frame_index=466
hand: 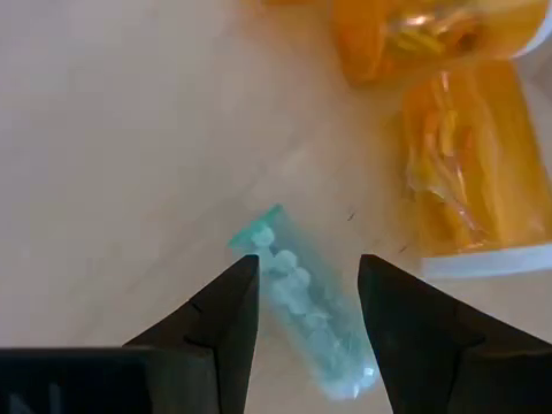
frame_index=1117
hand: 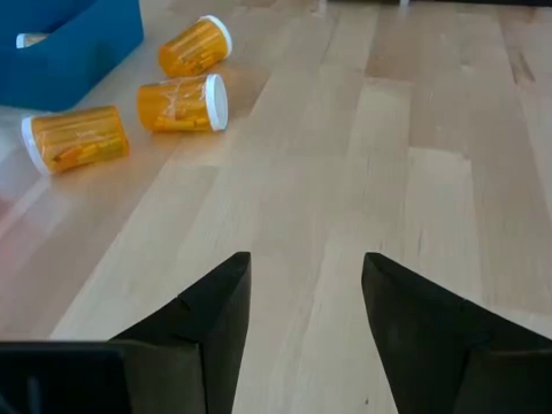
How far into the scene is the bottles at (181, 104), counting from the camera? Approximately 30.8 cm
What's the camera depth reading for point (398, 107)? Approximately 35.3 cm
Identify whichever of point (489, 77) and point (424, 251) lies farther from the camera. Point (489, 77)
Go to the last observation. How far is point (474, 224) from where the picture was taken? Approximately 25.7 cm
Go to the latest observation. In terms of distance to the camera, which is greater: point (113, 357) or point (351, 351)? Point (351, 351)
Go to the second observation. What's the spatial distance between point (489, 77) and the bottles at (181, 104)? Approximately 31.1 cm
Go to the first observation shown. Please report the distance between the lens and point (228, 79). Approximately 13.8 cm
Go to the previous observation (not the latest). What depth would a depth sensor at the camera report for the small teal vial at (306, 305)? Approximately 13.5 cm
